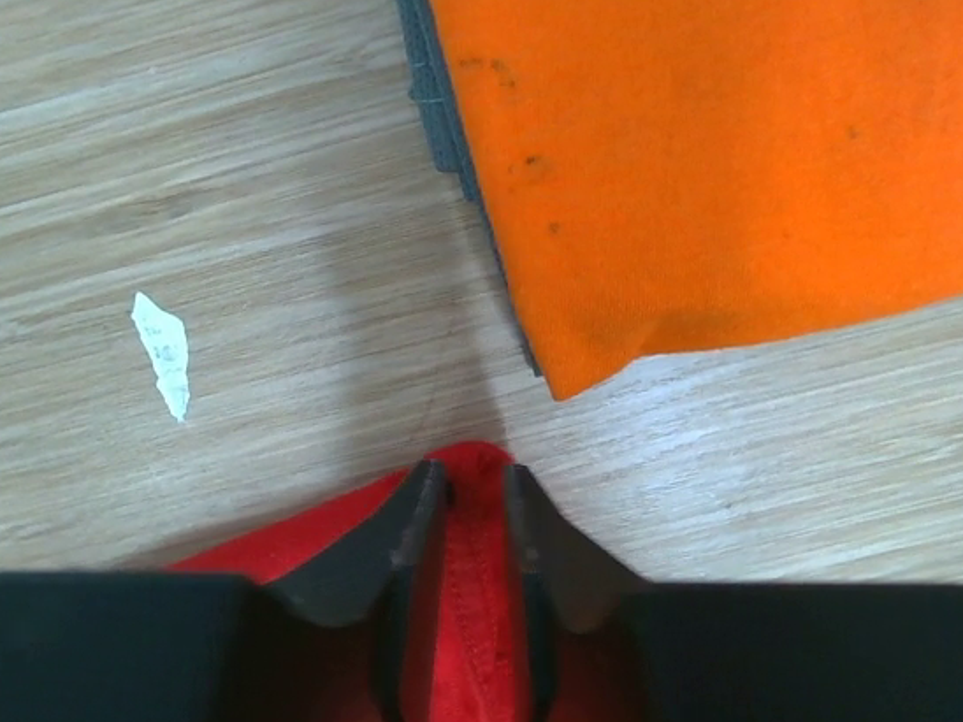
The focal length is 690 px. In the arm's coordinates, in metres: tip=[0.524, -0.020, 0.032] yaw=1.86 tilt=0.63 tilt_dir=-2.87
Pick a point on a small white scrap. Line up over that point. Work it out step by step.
Small white scrap: pixel (162, 352)
Spot straight below the gripper: (469, 464)
Gap right in the image ≈ -0.068 m
Gap up in the image ≈ 0.027 m
Image right, in the arm's axes = (cos(yaw), sin(yaw)) = (cos(1.86), sin(1.86)) = (-0.285, 0.958)
Image up, in the arm's axes = (-sin(yaw), cos(yaw)) = (-0.958, -0.285)
Move = gap right × image right + gap up × image up = -0.068 × (-0.285, 0.958) + 0.027 × (-0.958, -0.285) = (-0.006, -0.073) m
New position = tip + move = (0.524, -0.020) + (-0.006, -0.073) = (0.518, -0.093) m
Distance to move = √((-0.006)² + (-0.073)²) = 0.073 m
Lined up before moving (within 0.02 m)? 0.073 ≥ 0.02, so no
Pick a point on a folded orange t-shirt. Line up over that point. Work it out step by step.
Folded orange t-shirt: pixel (744, 150)
Spot straight below the gripper: (469, 464)
Gap right in the image ≈ 0.046 m
Gap up in the image ≈ 0.066 m
Image right, in the arm's axes = (cos(yaw), sin(yaw)) = (cos(1.86), sin(1.86)) = (-0.285, 0.958)
Image up, in the arm's axes = (-sin(yaw), cos(yaw)) = (-0.958, -0.285)
Move = gap right × image right + gap up × image up = 0.046 × (-0.285, 0.958) + 0.066 × (-0.958, -0.285) = (-0.076, 0.025) m
New position = tip + move = (0.524, -0.020) + (-0.076, 0.025) = (0.448, 0.005) m
Distance to move = √((-0.076)² + 0.025²) = 0.080 m
Lined up before moving (within 0.02 m)? 0.080 ≥ 0.02, so no
